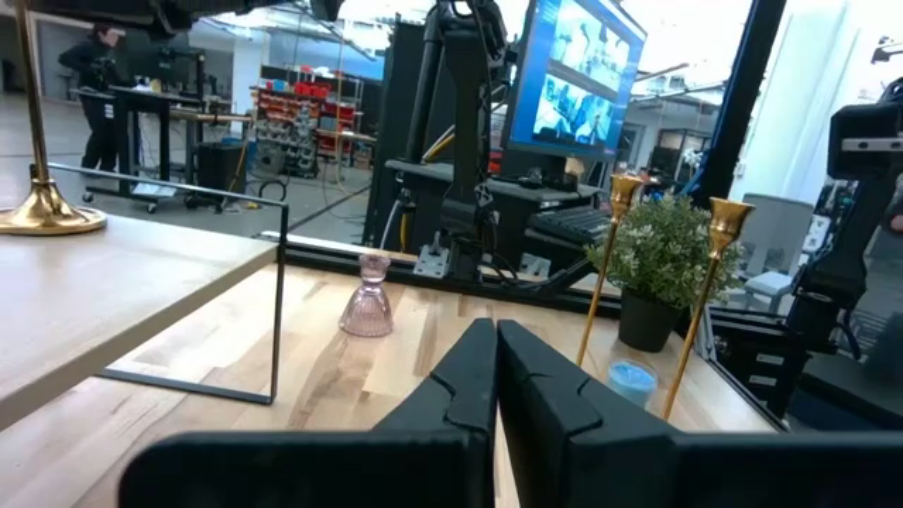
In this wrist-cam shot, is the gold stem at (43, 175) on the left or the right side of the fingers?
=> Left
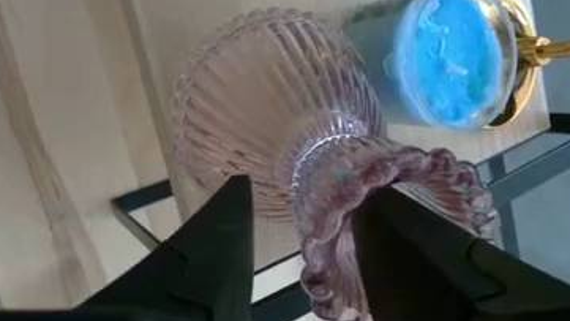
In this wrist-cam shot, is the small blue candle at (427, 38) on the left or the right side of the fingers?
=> Right
